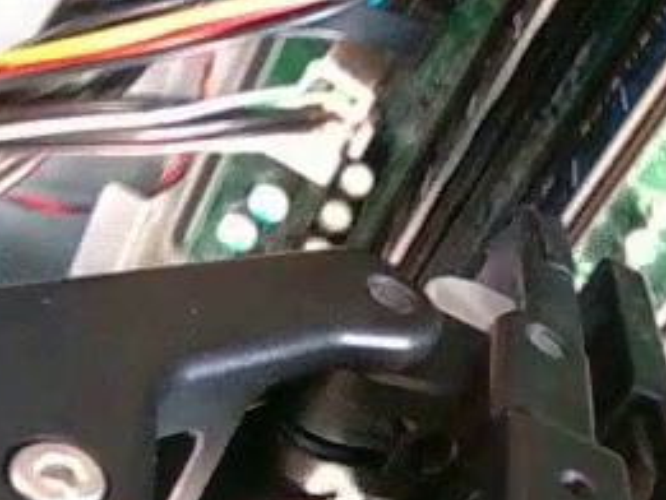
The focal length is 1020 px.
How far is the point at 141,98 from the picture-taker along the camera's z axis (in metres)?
0.156

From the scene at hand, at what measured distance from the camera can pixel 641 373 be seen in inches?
5.08

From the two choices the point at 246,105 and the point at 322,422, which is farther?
the point at 246,105

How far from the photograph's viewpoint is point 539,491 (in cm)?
8.7

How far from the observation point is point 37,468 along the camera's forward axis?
0.247 feet

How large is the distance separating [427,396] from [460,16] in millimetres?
97

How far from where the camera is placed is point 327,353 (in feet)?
0.345

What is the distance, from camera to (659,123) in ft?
0.598

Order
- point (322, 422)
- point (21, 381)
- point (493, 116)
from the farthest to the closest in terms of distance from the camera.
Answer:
1. point (493, 116)
2. point (322, 422)
3. point (21, 381)

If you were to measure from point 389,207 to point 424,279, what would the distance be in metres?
0.017

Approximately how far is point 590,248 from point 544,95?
3.5cm

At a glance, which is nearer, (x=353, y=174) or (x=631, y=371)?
(x=631, y=371)

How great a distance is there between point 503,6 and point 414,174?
35 mm

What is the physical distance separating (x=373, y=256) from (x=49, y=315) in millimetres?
44

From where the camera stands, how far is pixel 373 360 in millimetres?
109

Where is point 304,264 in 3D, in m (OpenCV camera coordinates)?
(-0.003, 0.002, 0.117)

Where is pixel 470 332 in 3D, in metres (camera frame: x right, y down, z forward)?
(0.017, 0.010, 0.123)

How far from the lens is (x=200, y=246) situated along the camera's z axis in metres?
0.219

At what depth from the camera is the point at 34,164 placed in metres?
0.168

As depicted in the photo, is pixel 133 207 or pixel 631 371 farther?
pixel 133 207

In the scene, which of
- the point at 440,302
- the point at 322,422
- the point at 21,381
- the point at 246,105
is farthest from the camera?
the point at 246,105

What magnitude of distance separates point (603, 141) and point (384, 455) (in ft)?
0.280

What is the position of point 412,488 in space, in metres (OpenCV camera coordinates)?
(0.009, 0.027, 0.113)
